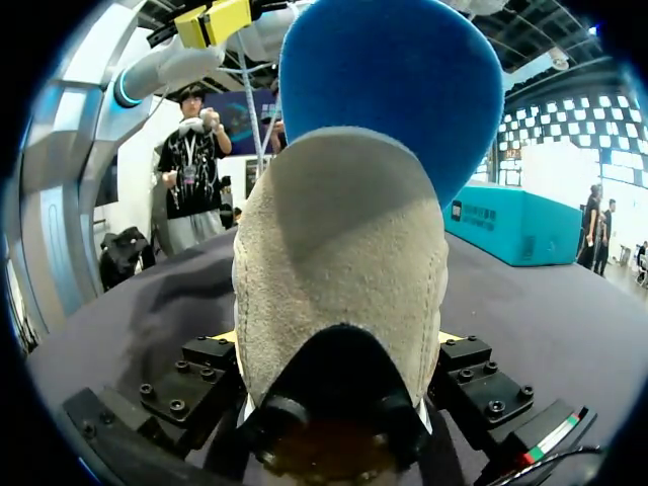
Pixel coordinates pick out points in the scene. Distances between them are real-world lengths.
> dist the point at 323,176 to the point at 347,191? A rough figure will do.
1 cm
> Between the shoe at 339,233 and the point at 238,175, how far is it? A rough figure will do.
About 496 cm, straight-line.
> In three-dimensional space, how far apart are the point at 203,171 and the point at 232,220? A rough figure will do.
Roughly 248 cm.
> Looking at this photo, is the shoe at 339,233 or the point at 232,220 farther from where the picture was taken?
The point at 232,220.
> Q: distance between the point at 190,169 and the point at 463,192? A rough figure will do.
roughly 150 cm
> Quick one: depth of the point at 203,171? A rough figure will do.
Looks like 117 cm.
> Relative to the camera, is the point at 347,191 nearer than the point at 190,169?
Yes.
